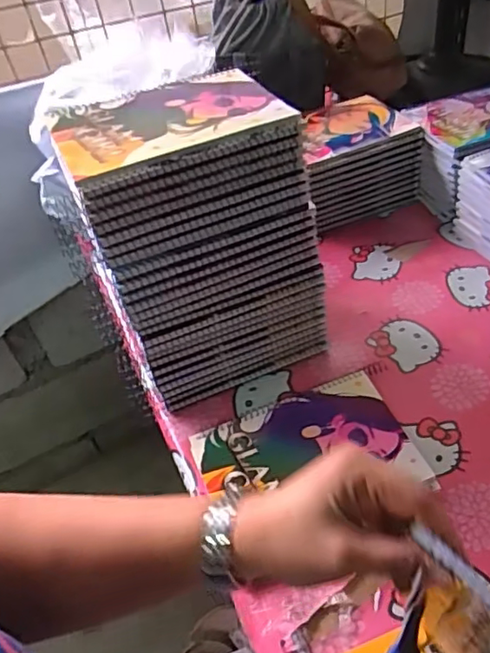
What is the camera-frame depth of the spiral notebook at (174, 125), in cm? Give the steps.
Edge pixels: (57, 157), (271, 94)
True size across the view ≈ 20.1 cm
Size in pixels = √((271 − 57)² + (157 − 94)²) = 223 px
Focal length ≈ 560 px
Depth = focal length × true size / size in pixels = 560 × 20.1 / 223 = 50.5 cm
